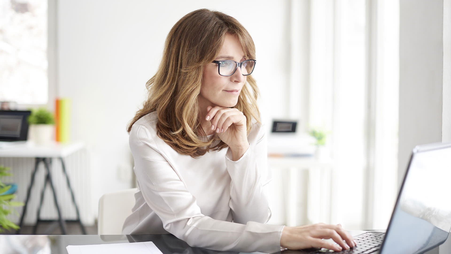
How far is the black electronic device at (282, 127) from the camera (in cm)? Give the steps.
Edge pixels: (272, 126), (296, 127)
Actual size ~ 18.8 cm
Apparent size = sqrt((296 - 272)**2 + (127 - 126)**2) = 24 px
Focal length ~ 370 px
Depth = focal length * actual size / apparent size = 370 * 18.8 / 24 = 289.8 cm
